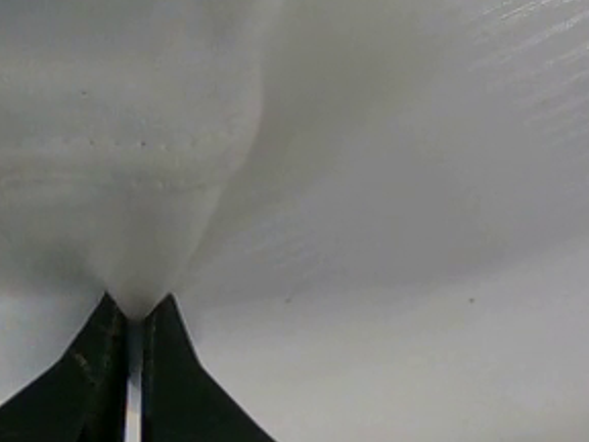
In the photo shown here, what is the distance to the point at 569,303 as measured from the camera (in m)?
0.177

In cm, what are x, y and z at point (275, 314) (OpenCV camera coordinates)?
(-0.4, 1.8, 16.0)

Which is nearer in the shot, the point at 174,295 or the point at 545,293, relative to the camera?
the point at 174,295

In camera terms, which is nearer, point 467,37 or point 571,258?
point 467,37

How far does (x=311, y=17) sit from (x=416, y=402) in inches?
3.96

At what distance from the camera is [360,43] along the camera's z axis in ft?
0.413

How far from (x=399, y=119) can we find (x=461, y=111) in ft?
0.034

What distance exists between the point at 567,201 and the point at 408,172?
0.110ft

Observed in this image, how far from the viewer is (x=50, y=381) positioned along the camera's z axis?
0.321ft

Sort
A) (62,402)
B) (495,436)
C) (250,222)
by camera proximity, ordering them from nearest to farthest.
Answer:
(62,402) → (250,222) → (495,436)

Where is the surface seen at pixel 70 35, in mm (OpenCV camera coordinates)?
(-32, -26, 111)

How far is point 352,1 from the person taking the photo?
0.397 feet

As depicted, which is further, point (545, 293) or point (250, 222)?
point (545, 293)

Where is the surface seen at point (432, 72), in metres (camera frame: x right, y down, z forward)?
(0.022, -0.024, 0.132)

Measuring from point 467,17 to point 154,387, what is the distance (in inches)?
2.90

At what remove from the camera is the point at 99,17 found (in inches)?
4.34

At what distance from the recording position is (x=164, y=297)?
0.474ft

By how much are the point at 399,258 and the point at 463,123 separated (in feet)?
0.099

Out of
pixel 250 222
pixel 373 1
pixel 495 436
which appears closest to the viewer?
pixel 373 1

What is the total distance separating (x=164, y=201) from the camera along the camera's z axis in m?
0.132

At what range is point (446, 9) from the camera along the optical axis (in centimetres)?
12.6

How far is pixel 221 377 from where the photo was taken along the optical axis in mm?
168
